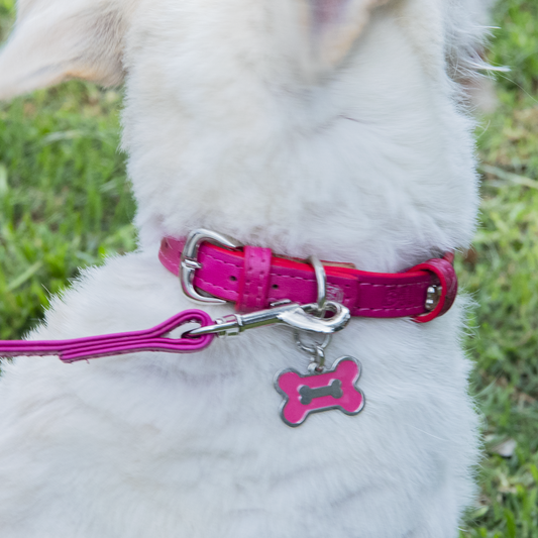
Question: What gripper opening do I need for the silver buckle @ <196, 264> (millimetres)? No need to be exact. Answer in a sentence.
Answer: From the image, the width of the silver buckle @ <196, 264> is estimated at 22 mm.

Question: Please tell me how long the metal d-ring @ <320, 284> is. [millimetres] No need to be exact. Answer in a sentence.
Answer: End to end, the metal d-ring @ <320, 284> spans about 21 mm.

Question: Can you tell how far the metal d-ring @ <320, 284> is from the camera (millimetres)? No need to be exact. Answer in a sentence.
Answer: The camera's distance to the metal d-ring @ <320, 284> comes out to 352 mm.

